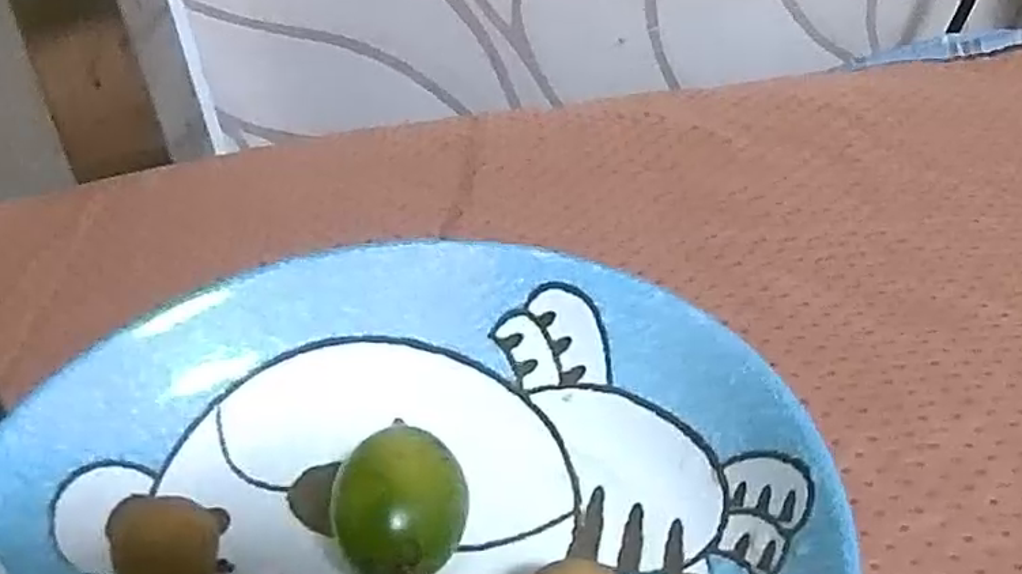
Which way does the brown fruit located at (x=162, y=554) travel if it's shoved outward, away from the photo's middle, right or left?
left

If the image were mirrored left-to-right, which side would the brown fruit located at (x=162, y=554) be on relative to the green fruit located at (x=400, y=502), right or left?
right

